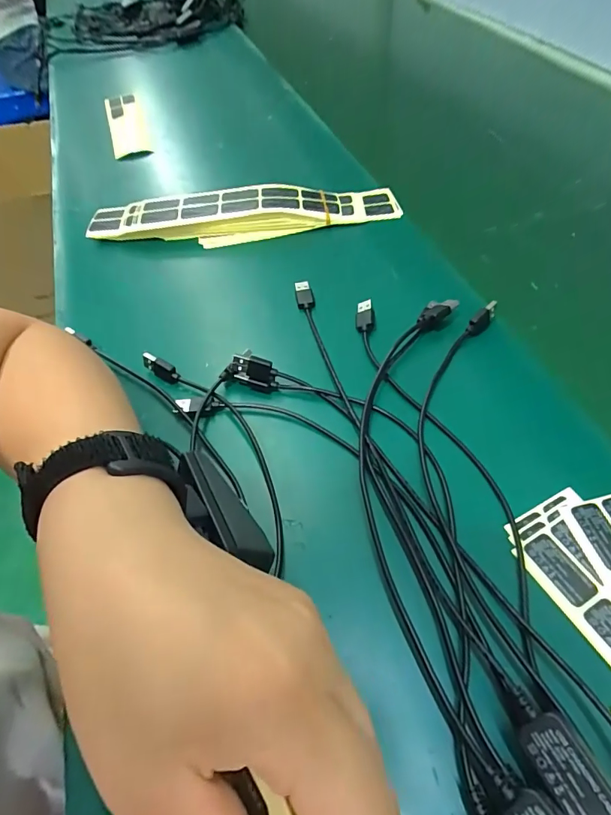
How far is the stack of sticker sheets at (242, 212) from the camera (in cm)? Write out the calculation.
Opposite edges: (85, 236), (394, 196)
True span ≈ 31.5 cm
Span in pixels = √((394 - 85)² + (236 - 196)²) = 312 px
Focal length ≈ 440 px
Depth = focal length × true span / span in pixels = 440 × 31.5 / 312 = 44.4 cm
